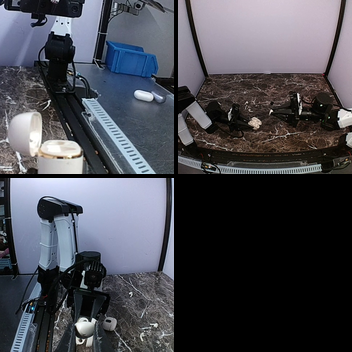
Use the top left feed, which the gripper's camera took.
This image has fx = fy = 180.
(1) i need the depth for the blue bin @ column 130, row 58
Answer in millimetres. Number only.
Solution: 760
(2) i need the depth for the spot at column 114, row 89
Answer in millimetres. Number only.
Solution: 608
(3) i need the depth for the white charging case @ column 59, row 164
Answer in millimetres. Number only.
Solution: 72
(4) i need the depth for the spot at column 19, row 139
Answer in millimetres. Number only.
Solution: 74
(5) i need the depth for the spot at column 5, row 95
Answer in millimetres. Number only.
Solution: 430
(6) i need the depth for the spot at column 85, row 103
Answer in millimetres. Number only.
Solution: 477
